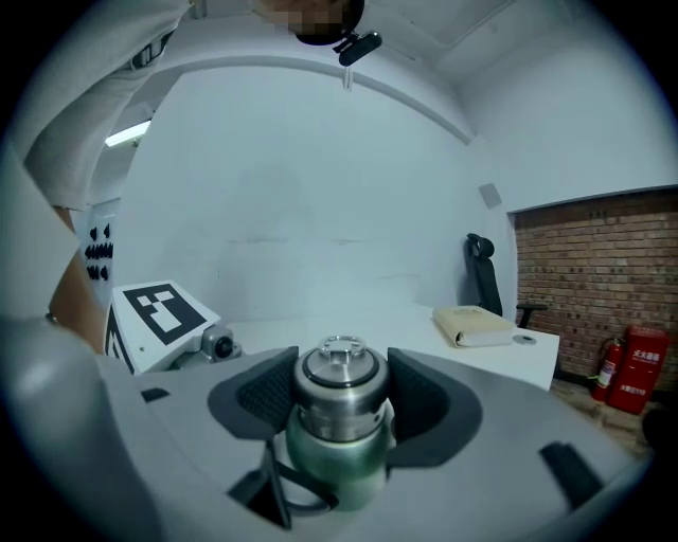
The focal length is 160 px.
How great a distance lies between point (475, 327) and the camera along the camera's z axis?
11.54 inches

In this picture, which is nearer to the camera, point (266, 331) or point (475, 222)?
point (266, 331)

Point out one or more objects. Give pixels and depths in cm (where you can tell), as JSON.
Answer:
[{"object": "red fire extinguisher", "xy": [609, 368]}, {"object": "brick wall", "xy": [593, 266]}, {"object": "dark chair", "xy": [481, 276], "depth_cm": 76.8}]

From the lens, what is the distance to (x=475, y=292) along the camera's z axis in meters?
0.99

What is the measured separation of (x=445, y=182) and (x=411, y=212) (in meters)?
0.46

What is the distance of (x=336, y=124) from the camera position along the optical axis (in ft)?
2.08

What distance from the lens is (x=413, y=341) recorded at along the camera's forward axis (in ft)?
1.18

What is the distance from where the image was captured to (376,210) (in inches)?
27.40

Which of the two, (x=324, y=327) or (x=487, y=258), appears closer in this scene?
(x=324, y=327)

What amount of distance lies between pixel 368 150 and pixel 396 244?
0.49 metres

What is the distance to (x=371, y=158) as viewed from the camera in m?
0.70

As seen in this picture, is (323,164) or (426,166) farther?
(426,166)

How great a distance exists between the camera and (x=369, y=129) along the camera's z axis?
0.70 metres

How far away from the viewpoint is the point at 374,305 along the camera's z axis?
0.68m

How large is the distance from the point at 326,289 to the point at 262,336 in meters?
0.29

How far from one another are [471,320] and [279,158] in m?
0.86

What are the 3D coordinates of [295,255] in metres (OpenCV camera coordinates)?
(-0.173, -0.053, 0.575)

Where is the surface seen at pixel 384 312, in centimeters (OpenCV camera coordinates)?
(16.8, 17.2, 61.9)
